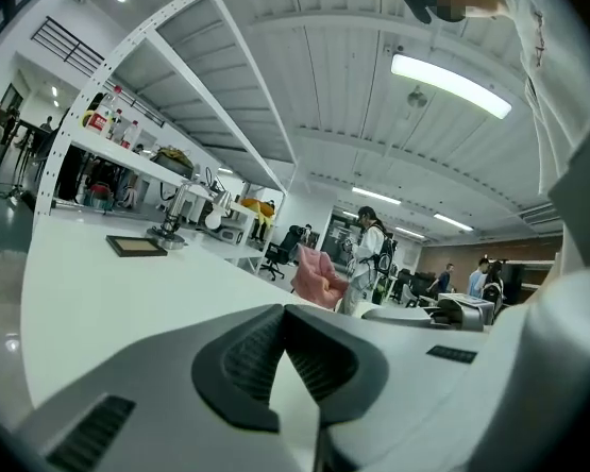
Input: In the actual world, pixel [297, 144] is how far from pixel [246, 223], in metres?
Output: I get 2.1 metres.
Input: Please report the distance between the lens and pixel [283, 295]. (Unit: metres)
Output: Around 0.5 metres.
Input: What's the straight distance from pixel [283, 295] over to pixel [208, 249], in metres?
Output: Close to 0.9 metres.
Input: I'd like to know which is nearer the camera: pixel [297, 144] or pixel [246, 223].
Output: Going with pixel [246, 223].
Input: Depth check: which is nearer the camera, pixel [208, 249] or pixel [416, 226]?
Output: That would be pixel [208, 249].
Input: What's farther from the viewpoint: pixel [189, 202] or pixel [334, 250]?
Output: Looks like pixel [334, 250].
